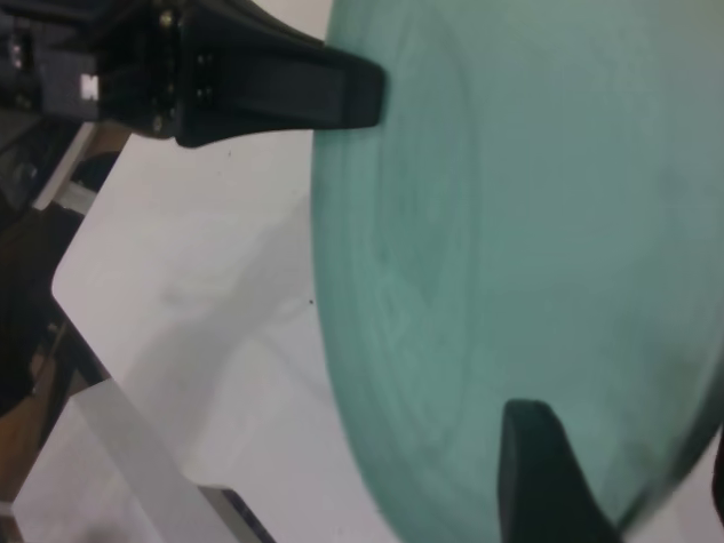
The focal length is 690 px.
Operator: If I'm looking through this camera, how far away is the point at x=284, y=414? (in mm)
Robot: Roughly 481 millimetres.
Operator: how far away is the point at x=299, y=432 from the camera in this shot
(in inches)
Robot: Roughly 18.3 inches.
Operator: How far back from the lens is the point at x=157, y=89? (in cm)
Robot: Roughly 25.3 centimetres.
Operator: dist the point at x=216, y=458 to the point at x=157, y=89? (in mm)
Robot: Roughly 330 millimetres.
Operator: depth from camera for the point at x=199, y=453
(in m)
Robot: Roughly 0.526 metres.
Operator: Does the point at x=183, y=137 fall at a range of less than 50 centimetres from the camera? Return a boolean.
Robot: True
